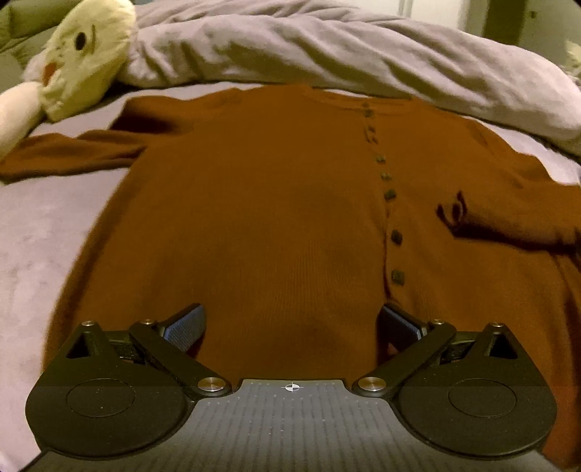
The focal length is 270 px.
Input: What is the distance between the camera and the spot at pixel 378,330?
A) 13.3 cm B) 4.4 cm C) 2.5 cm D) 7.6 cm
Output: A
Input: Please tell me whether the spot at pixel 468,161 or the spot at pixel 344,219 is farther from the camera.
A) the spot at pixel 344,219 B) the spot at pixel 468,161
Output: B
Input: dist the spot at pixel 368,370 to the spot at pixel 438,237?
A) 6.1 cm B) 11.4 cm
Output: B
Input: Compute the norm of the vector from the spot at pixel 378,330 to the spot at pixel 290,85.
A) 75.0 cm B) 20.1 cm C) 38.8 cm
Output: C
Input: Checking: how far is the spot at pixel 326,228 from my camera right now?
A) 18.1 cm B) 9.4 cm
Output: A
